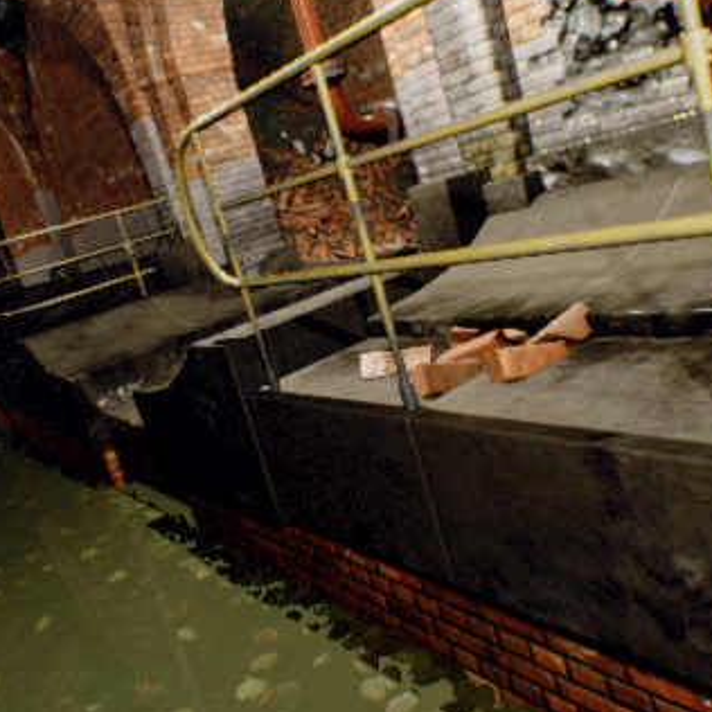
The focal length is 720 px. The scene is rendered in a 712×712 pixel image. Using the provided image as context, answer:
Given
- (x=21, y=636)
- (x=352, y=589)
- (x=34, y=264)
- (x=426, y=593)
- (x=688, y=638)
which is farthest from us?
(x=34, y=264)

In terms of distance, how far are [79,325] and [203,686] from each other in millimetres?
3896

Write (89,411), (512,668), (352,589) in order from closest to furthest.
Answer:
(512,668) → (352,589) → (89,411)

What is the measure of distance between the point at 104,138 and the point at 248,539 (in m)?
7.22

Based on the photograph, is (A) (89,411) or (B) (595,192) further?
(A) (89,411)

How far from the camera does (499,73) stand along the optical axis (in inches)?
173

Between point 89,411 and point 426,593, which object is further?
point 89,411

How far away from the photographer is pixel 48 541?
37.4 feet

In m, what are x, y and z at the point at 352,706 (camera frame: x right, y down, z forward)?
(-0.03, 1.96, 4.15)

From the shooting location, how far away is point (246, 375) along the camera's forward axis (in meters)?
3.63

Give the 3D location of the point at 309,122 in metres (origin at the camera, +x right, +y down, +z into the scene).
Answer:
(-0.85, -4.16, 12.62)

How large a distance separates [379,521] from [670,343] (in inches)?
52.1

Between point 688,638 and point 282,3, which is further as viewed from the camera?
point 282,3

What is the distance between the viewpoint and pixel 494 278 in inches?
155

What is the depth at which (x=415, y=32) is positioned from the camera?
15.7ft

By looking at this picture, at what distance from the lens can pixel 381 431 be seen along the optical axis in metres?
2.80

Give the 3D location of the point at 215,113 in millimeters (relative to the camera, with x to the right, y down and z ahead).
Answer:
(-610, -1042, 3017)

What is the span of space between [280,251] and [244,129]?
145cm

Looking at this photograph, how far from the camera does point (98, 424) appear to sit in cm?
646

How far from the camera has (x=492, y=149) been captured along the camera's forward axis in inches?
180

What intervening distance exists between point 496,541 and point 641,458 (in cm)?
73

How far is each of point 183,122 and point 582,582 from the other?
7.11m

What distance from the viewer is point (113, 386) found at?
653 cm
